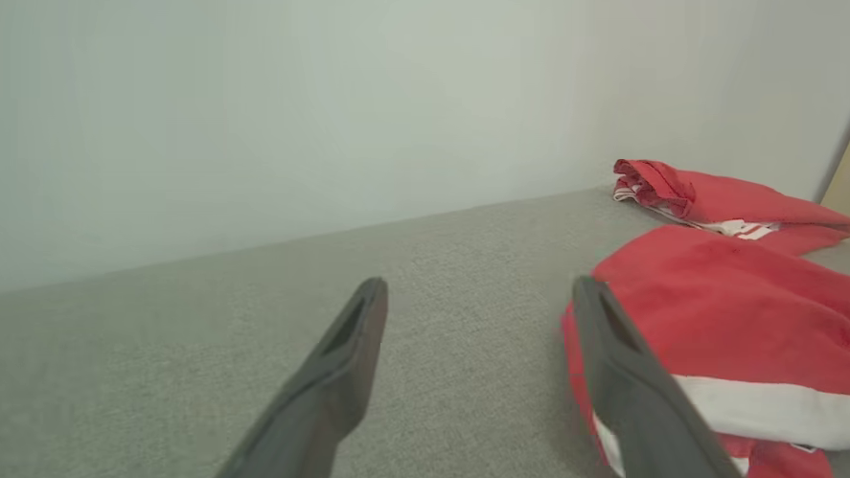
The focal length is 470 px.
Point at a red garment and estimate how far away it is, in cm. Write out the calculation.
Location: (734, 207)
Opposite edges: (615, 172), (843, 239)
Size in the image = sqrt((843 - 615)^2 + (239 - 172)^2) = 238 px
Real size ≈ 23.6 cm
Distance from the camera = focal length * real size / size in the image = 470 * 23.6 / 238 = 46.6 cm
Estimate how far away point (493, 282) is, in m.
0.325
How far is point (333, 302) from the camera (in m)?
0.290
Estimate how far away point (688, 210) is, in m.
0.429
